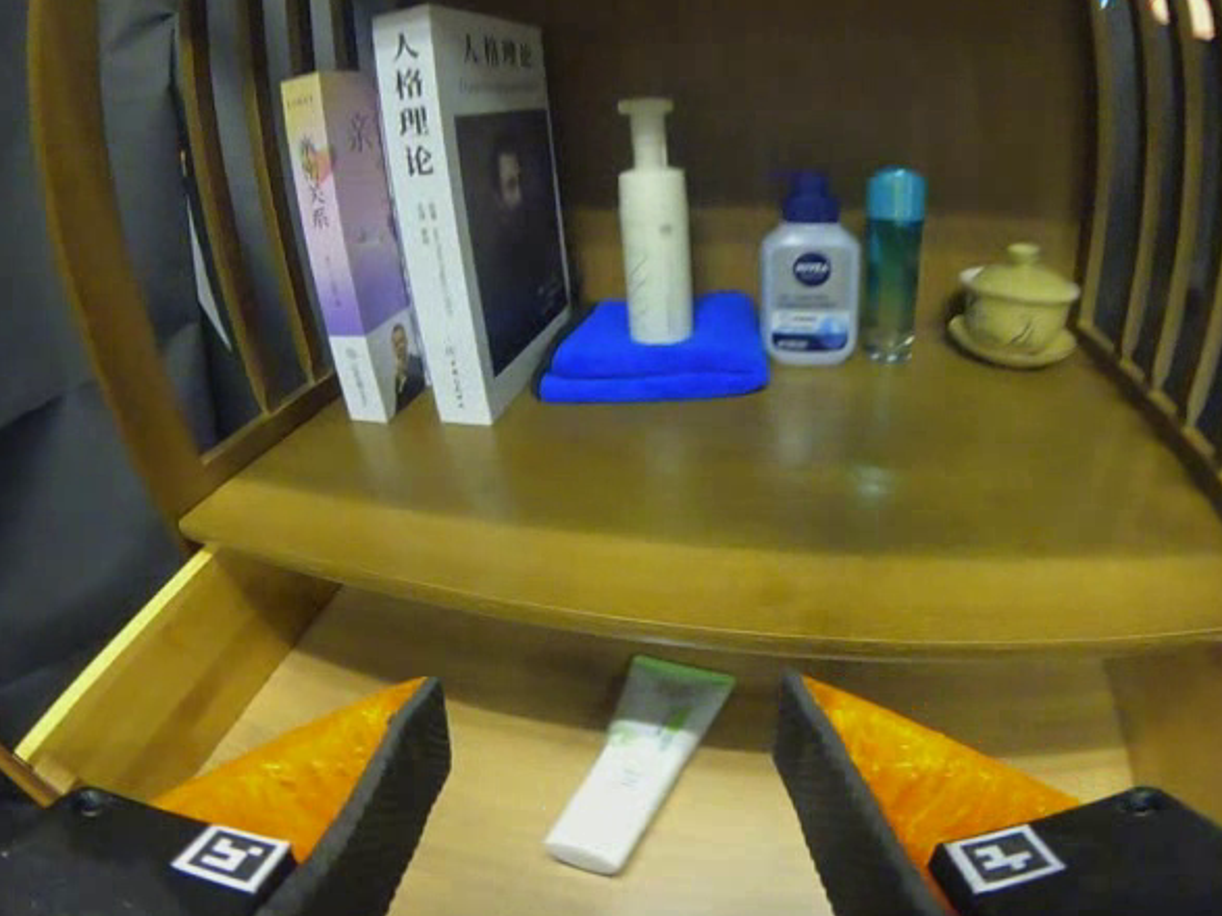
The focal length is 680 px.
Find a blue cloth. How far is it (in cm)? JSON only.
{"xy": [606, 369], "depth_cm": 40.1}
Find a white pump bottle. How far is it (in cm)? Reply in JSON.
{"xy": [654, 182], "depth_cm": 39.9}
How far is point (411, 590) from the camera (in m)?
0.266
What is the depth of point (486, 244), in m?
0.364
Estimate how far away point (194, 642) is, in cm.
28.6
